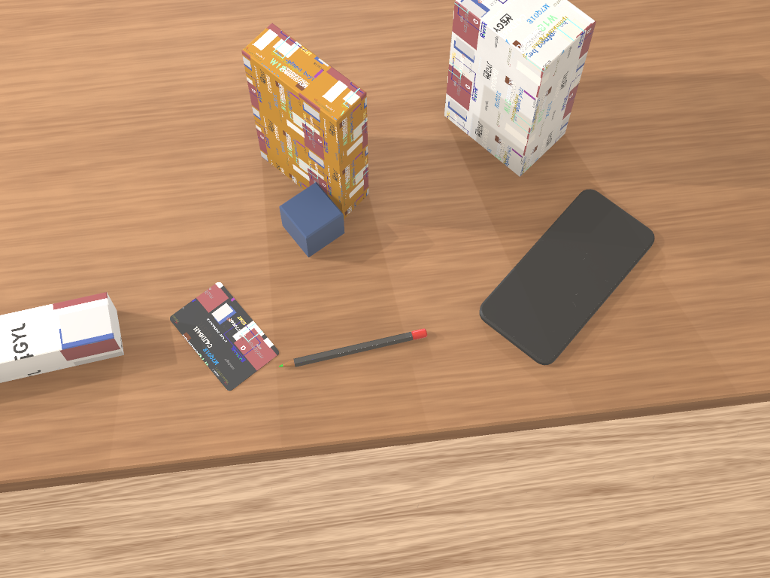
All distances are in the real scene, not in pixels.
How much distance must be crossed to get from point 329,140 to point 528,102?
166mm

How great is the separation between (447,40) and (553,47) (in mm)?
223

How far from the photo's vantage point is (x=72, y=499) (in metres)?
1.71

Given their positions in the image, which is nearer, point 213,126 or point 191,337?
point 191,337

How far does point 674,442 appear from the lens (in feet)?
5.72

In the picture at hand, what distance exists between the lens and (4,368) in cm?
93.0

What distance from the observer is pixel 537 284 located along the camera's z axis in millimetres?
984

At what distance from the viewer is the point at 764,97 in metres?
1.07

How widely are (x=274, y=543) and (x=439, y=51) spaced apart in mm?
868

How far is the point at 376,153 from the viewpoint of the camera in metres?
1.04

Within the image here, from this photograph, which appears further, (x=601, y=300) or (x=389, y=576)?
(x=389, y=576)

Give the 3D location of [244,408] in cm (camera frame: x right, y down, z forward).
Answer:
(-11.5, 9.8, 94.7)

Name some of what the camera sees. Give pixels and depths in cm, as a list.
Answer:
- box (516, 74): 91.5 cm

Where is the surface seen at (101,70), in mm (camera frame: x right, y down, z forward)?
(-266, -205, 1079)

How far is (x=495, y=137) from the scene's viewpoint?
39.94 inches

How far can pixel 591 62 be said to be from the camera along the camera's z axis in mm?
1084

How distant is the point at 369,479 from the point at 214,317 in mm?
796

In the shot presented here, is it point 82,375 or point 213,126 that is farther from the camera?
point 213,126
